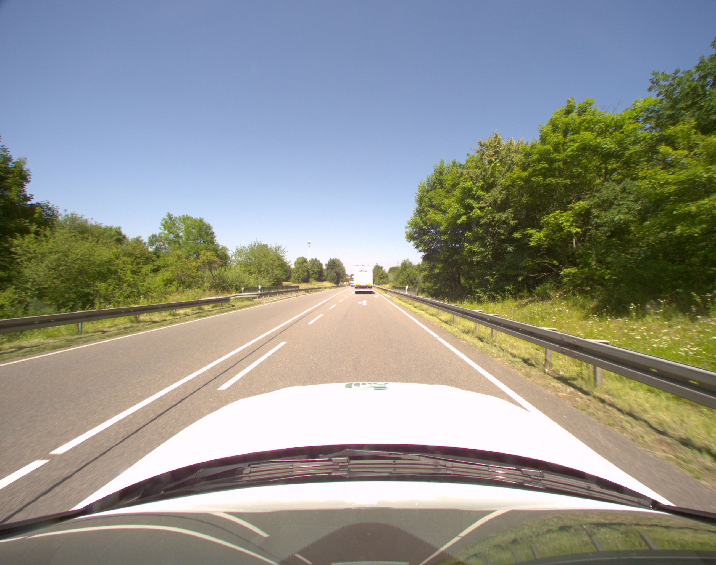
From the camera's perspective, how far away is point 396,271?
56.4m

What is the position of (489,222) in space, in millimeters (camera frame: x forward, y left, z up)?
(14733, -6944, 3158)

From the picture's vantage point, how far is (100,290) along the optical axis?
42.6ft

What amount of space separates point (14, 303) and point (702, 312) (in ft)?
64.2

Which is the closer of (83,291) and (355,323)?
(355,323)

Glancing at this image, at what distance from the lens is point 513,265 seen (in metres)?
14.1

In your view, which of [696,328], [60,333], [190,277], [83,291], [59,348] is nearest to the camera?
[696,328]

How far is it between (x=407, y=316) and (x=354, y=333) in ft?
15.1

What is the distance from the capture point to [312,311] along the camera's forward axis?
1403 centimetres

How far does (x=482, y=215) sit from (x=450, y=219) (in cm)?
297

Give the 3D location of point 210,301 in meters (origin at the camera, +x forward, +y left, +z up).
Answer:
(14.08, 8.02, -1.06)

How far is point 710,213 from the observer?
5.96 m

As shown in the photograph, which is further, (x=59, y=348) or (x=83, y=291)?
(x=83, y=291)

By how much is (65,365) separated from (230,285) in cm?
1857

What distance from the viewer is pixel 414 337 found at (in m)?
7.24

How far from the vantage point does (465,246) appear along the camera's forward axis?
16819 mm

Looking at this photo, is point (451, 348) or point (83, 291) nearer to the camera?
point (451, 348)

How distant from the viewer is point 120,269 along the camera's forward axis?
1350 centimetres

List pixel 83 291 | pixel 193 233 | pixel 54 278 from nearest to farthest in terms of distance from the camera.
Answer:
pixel 54 278, pixel 83 291, pixel 193 233

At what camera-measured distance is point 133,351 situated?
237 inches

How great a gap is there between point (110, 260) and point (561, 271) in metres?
21.1

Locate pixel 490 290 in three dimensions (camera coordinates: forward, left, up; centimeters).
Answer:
(1545, -732, -53)

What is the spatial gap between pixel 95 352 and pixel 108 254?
10719mm
